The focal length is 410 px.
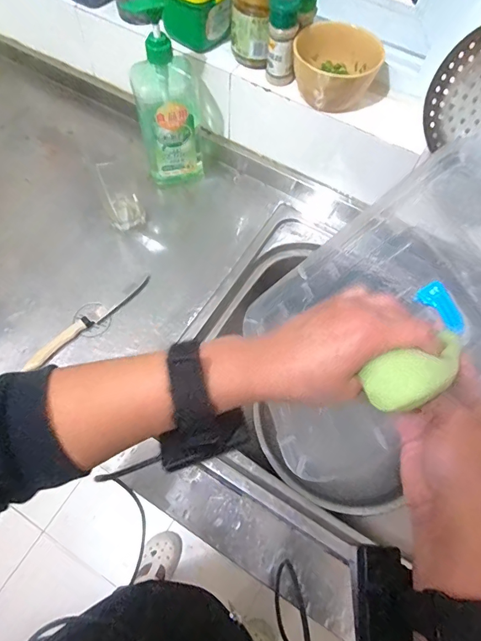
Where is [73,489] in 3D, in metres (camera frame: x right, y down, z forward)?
(-0.485, 0.491, 1.174)

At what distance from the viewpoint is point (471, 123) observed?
43.8cm

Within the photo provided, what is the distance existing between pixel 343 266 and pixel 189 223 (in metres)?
0.412

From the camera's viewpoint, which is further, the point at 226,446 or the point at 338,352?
the point at 226,446

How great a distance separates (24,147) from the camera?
802mm

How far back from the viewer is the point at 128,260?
0.655 meters

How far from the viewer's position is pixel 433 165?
1.106 feet

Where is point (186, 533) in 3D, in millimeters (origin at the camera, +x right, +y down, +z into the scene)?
(-154, 611, 1160)

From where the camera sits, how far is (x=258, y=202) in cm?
74.6

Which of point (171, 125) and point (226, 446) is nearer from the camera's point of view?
point (226, 446)

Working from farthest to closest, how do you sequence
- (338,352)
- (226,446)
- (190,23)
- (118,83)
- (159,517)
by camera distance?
1. (159,517)
2. (118,83)
3. (190,23)
4. (226,446)
5. (338,352)

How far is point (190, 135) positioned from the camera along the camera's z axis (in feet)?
2.110

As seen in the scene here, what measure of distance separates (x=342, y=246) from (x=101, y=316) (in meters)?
0.375

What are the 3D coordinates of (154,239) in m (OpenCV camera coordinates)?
(-0.144, -0.136, 0.680)

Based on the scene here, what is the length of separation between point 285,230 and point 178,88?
265 mm

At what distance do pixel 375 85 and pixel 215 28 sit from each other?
0.252 m

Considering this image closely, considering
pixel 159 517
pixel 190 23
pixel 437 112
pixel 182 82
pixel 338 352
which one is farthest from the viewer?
pixel 159 517

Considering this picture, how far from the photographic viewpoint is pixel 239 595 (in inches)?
43.24

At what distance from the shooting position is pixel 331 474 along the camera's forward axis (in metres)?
0.349

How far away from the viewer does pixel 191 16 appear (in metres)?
0.654

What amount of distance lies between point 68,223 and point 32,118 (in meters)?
0.305

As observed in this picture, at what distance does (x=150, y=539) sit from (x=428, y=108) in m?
1.177

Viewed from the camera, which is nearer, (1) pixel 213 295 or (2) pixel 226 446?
(2) pixel 226 446
